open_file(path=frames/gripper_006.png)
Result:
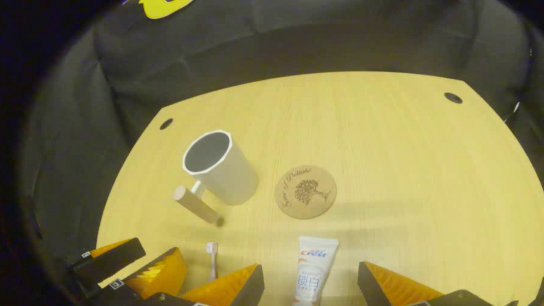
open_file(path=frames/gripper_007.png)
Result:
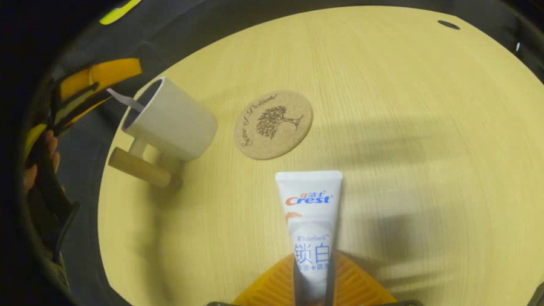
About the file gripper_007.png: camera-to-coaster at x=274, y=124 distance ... 22 cm
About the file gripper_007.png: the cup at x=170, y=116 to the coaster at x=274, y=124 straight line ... 12 cm
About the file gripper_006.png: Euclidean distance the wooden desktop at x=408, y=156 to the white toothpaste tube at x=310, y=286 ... 29 cm
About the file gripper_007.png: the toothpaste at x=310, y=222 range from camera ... 13 cm
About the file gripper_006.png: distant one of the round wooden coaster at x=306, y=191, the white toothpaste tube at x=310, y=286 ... The round wooden coaster
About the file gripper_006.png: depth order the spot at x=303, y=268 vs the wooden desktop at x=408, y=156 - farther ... The wooden desktop at x=408, y=156
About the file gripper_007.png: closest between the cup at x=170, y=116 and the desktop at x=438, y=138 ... The desktop
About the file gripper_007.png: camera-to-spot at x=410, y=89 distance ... 17 cm
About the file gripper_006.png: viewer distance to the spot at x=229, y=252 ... 26 cm
